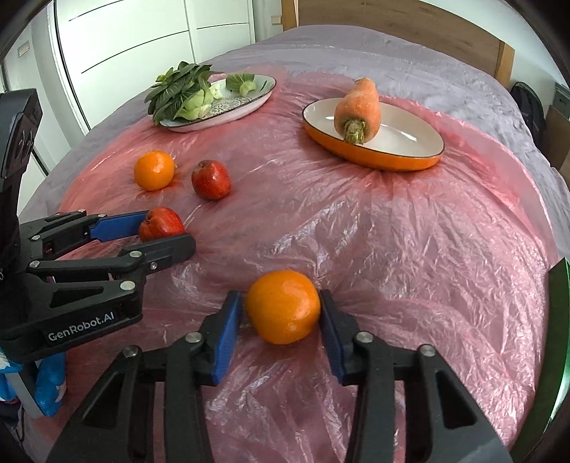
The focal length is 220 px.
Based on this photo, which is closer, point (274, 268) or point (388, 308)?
point (388, 308)

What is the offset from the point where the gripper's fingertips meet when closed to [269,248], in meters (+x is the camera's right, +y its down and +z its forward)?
(-0.007, -0.031, 0.002)

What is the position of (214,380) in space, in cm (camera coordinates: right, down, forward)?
(-2.2, 4.8, 6.1)

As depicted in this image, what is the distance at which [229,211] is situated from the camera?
0.154m

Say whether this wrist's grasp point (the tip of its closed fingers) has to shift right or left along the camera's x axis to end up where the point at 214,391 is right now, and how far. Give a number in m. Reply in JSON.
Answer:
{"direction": "left", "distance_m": 0.032}

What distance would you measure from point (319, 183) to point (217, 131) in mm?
147

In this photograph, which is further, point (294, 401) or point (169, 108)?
point (169, 108)

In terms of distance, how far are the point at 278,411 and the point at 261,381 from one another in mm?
18

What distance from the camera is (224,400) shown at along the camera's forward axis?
3.22 inches

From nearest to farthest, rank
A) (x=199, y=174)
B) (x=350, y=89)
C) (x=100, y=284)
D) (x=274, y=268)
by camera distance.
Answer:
(x=100, y=284) < (x=274, y=268) < (x=199, y=174) < (x=350, y=89)

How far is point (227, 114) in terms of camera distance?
233mm

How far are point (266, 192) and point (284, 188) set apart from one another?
0.046 feet

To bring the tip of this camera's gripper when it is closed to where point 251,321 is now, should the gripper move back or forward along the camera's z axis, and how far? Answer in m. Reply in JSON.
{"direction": "back", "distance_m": 0.030}

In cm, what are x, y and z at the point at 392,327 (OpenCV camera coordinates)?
(5.7, 4.5, 9.4)

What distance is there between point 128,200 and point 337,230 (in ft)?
0.605

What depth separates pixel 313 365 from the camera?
0.092 meters

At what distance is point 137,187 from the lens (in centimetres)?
18.1

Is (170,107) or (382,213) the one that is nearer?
(382,213)

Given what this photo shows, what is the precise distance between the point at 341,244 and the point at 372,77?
0.448 m

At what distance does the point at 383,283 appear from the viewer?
0.352 ft

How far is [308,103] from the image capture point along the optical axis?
265 millimetres

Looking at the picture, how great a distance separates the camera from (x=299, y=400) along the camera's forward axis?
81mm

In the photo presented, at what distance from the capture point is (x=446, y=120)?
7.85 inches

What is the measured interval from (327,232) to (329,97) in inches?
9.99

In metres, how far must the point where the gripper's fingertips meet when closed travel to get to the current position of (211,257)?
0.050

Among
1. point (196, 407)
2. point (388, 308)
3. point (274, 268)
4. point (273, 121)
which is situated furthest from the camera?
point (273, 121)

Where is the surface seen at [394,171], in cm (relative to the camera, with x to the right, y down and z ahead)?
(10.3, -6.0, 16.9)
